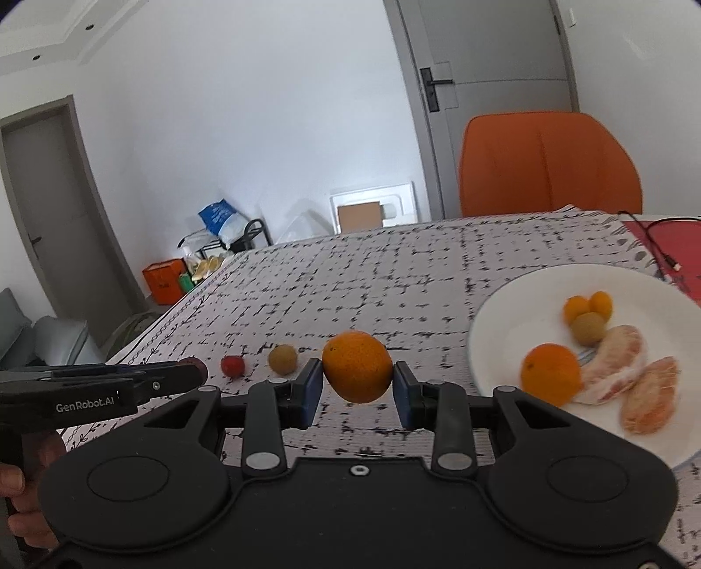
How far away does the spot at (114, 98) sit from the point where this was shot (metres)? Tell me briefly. Roughly 1.64 m.
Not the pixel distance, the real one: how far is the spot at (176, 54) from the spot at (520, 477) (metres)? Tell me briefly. I'd say 2.41 m.
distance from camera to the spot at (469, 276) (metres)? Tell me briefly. I'd estimate 0.34 m.
